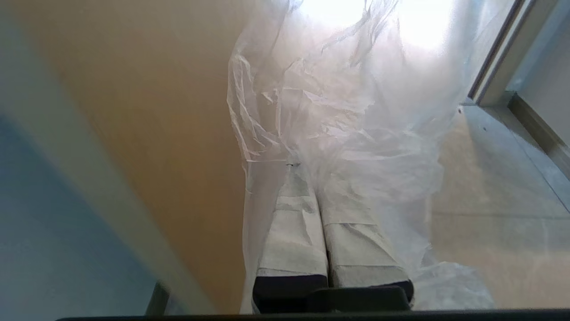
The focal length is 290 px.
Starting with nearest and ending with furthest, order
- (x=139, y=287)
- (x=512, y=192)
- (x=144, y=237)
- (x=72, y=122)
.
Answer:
(x=72, y=122) → (x=144, y=237) → (x=139, y=287) → (x=512, y=192)

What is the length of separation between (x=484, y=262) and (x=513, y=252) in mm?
102

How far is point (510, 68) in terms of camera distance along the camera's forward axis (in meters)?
1.179

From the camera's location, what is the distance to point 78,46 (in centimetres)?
20.1

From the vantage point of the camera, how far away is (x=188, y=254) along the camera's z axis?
398mm

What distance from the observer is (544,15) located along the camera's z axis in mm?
1034

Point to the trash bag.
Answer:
(338, 133)

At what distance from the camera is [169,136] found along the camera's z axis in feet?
1.099

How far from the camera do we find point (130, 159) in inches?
10.52

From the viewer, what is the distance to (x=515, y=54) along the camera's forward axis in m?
1.136

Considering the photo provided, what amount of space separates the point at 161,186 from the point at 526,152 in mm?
1320

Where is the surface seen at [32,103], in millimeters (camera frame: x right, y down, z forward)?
(-177, -43, 199)

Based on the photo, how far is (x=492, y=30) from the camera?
118.3 centimetres

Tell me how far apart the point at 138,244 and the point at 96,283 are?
0.267 metres

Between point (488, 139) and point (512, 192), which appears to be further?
point (488, 139)

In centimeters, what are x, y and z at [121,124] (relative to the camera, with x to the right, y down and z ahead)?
(-14.4, -3.5, 25.2)

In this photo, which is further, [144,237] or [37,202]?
[37,202]

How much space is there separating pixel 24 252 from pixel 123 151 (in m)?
0.268
